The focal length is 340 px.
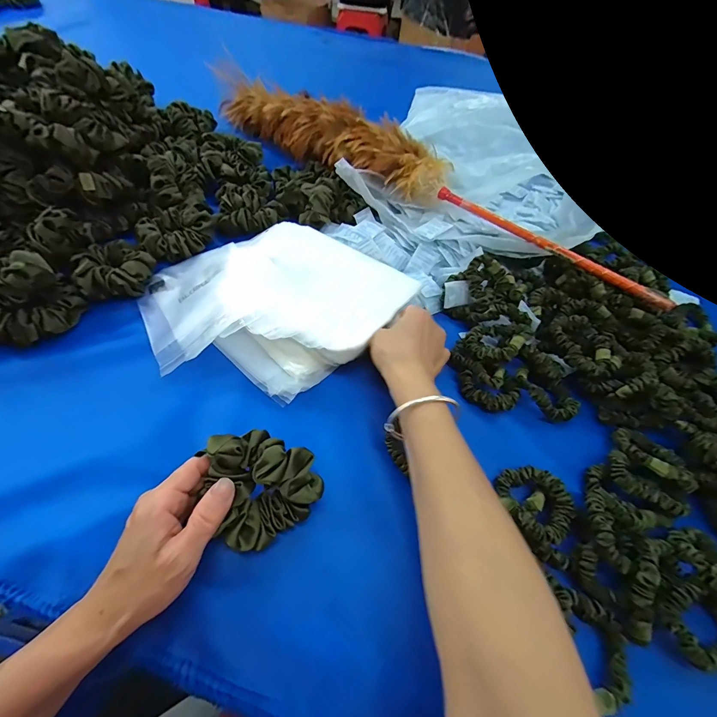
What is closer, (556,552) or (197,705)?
(556,552)

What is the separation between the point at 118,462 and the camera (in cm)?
31.1

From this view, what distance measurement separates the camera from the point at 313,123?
0.550 meters

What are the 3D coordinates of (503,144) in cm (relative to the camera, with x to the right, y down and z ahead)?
(27.4, -40.5, 64.4)

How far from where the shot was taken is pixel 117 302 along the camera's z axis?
1.348ft

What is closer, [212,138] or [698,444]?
[698,444]

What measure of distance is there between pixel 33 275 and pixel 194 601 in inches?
13.81

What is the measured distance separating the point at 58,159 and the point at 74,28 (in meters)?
1.090

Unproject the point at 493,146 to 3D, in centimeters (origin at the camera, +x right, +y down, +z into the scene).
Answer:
(25.6, -40.1, 64.3)

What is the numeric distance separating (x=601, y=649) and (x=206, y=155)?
73.6 cm

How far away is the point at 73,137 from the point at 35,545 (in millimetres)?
456

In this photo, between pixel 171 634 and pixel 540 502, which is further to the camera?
pixel 540 502

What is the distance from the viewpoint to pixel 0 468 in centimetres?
30.1

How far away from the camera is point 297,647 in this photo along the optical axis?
0.818 ft

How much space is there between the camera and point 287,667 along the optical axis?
0.243m

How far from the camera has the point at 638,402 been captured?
0.368m

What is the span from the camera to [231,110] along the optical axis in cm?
67.2

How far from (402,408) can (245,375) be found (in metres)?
0.177

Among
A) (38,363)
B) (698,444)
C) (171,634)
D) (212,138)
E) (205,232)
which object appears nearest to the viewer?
(171,634)

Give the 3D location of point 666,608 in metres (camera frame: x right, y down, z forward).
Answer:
(0.237, 0.193, 0.262)

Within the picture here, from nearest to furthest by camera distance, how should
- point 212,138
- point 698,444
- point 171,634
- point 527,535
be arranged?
point 171,634, point 527,535, point 698,444, point 212,138

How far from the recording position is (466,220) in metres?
0.484

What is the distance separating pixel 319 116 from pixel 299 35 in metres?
1.178
